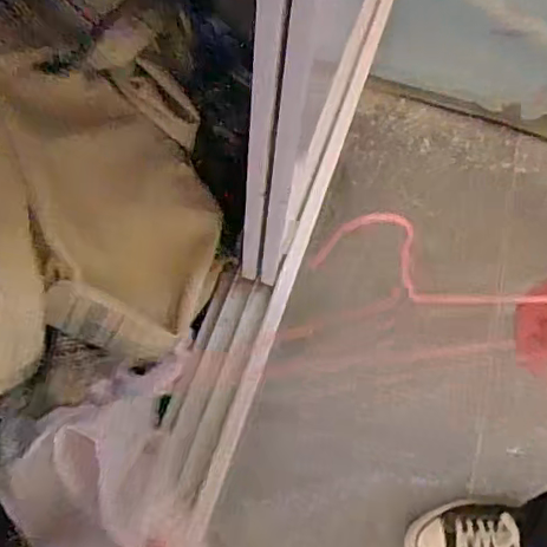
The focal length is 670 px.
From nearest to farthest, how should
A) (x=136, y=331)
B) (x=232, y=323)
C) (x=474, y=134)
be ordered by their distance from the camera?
(x=136, y=331) → (x=232, y=323) → (x=474, y=134)

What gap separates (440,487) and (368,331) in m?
0.277

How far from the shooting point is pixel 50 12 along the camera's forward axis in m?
0.622

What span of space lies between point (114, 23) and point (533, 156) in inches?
37.44

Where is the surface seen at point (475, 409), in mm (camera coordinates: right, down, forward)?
(342, 228, 1151)

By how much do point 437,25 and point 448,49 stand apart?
57 millimetres

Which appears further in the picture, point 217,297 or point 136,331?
point 217,297

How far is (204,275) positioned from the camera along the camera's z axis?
2.266 ft

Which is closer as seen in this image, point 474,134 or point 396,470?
point 396,470

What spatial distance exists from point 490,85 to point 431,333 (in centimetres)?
47.8

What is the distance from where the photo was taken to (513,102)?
1.259 meters

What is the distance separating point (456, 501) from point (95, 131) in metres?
0.805

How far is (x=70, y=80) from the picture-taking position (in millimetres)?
642

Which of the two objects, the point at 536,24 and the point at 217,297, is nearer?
the point at 217,297

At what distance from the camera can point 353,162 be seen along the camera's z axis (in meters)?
1.351

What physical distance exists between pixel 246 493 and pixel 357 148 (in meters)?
0.691

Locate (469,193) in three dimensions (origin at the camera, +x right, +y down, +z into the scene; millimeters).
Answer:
(399, -164, 1349)

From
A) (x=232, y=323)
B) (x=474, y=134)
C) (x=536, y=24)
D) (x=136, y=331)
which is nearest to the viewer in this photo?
(x=136, y=331)

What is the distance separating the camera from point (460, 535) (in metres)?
1.032

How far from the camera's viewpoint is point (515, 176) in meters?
1.323

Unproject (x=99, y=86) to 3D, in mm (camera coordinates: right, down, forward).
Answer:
(-172, -185, 656)

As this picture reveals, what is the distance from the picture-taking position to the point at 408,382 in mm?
1164

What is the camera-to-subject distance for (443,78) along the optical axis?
4.059 feet
